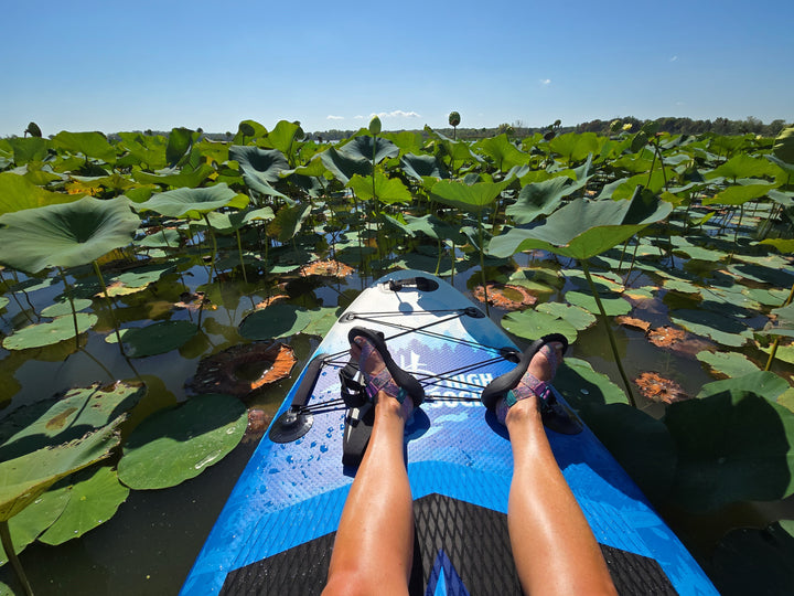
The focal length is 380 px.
How long is the green lotus leaf located at column 583, row 226 in actual size (inches)? Roughly is fine.

It's about 17 in long.

The green lotus leaf located at column 583, row 226 is how far from the textured deck traction pad located at column 436, row 557 (inches)? Roughly is fine.

Straight line: 30 in.

Do you think the textured deck traction pad located at column 436, row 557 or the lotus stem located at column 609, row 333 is closer to the camera?

The textured deck traction pad is the nearer one.

